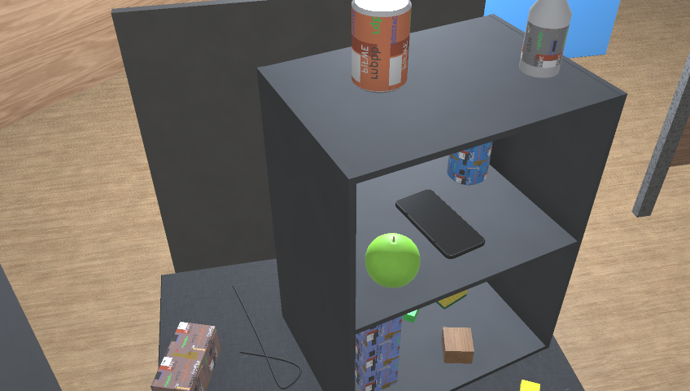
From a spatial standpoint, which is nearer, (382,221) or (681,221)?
(382,221)

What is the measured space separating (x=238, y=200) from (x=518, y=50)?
0.795m

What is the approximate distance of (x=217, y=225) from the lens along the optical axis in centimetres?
152.5

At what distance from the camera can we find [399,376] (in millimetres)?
1088

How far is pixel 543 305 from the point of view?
1.105 metres

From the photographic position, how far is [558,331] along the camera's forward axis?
86.17 inches

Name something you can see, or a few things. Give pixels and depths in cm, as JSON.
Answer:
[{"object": "phone", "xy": [440, 224], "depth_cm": 99.6}, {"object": "block", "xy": [457, 345], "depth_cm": 109.6}, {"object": "can", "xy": [380, 44], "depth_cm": 77.7}]

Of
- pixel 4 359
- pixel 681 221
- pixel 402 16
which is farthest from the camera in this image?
pixel 681 221

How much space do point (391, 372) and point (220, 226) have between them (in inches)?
25.51

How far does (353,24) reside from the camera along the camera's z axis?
78.6 centimetres

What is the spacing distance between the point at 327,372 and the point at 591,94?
0.571 meters

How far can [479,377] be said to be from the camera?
1.089m

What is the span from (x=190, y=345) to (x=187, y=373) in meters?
0.055

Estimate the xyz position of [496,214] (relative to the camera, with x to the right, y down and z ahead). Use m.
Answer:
(0.245, 0.031, 1.026)

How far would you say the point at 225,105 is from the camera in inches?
52.40

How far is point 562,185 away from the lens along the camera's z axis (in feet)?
3.182

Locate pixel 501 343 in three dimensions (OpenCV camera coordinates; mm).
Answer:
(281, 265, 1141)

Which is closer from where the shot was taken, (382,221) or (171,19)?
(382,221)
